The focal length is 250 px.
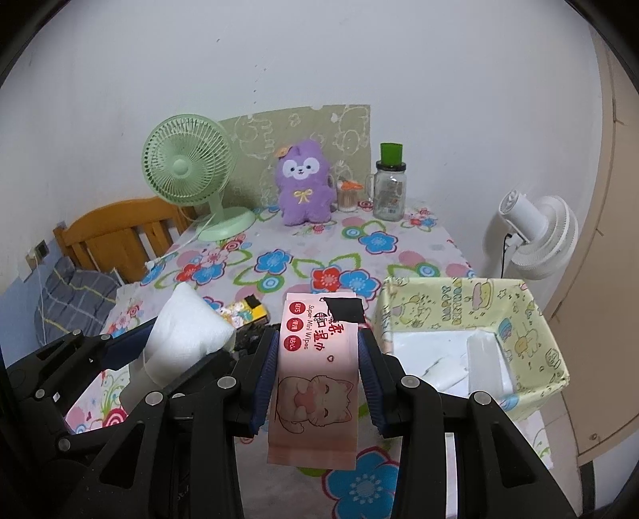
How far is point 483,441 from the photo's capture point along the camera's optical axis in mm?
45

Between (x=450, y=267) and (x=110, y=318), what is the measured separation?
0.839 meters

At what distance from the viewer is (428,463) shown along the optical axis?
0.042 meters

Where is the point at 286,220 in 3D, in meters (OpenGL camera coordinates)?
(-0.077, 0.130, -0.597)

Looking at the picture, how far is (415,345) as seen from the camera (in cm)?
29.4

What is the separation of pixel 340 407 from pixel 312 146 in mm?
628

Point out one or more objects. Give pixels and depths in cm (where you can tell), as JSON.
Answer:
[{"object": "yellow box", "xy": [531, 319]}, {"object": "green fan", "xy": [188, 172], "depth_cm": 43.2}, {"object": "jar", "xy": [389, 192], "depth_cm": 53.7}, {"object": "purple plush", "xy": [304, 184], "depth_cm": 56.1}, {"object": "pink wipes pack", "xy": [316, 371], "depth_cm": 10.8}, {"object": "small yellow packet", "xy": [244, 313], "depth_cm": 34.6}]

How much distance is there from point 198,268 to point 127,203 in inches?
20.15

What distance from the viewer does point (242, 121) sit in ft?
1.849

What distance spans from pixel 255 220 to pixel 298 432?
616 mm

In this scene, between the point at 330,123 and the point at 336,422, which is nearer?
the point at 336,422

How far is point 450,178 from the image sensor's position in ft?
2.080

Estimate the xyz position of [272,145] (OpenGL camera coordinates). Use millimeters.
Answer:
(-126, 356, -610)

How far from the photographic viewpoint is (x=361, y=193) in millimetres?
666

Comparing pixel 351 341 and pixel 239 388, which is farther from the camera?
pixel 351 341

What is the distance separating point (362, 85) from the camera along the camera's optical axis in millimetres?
496

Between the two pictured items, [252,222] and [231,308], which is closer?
[231,308]

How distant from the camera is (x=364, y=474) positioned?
18.3 cm
